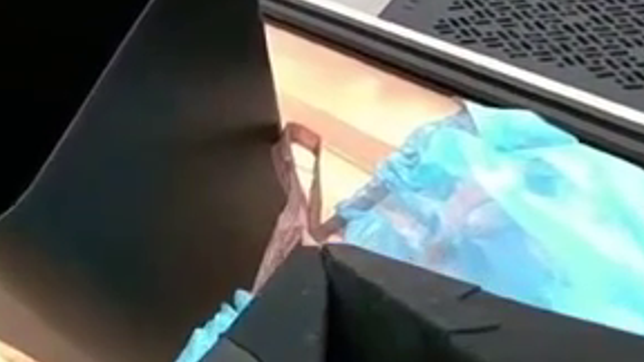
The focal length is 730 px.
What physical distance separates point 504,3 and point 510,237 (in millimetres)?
537

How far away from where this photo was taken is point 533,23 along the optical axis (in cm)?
74.1

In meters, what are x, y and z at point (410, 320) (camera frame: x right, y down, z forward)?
(0.009, 0.014, 0.075)

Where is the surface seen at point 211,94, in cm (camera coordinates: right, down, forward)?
(-4.7, -3.6, 29.7)

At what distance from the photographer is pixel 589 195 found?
0.933 ft

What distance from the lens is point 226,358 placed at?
0.227 feet

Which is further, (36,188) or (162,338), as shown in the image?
(162,338)

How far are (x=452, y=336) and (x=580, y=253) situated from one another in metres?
0.226

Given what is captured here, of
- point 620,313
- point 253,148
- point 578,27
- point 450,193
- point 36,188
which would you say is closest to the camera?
point 36,188

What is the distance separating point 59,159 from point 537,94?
1.093 feet

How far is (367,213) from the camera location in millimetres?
312

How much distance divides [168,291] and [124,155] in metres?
0.080

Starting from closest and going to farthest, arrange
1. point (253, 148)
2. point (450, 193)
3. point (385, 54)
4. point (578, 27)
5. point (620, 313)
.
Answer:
point (620, 313) < point (450, 193) < point (253, 148) < point (385, 54) < point (578, 27)

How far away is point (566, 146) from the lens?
0.985 feet

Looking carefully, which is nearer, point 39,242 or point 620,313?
point 39,242

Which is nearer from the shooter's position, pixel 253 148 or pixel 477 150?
pixel 477 150

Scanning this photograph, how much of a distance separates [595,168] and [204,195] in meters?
0.158

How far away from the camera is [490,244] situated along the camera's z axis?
289 mm

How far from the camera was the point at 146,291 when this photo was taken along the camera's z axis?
0.931ft

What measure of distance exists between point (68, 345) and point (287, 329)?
247mm

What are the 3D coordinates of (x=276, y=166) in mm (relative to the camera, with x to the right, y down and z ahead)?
(-25, -8, 384)

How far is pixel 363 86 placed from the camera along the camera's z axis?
1.705ft

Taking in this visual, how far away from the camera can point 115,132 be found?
236 millimetres
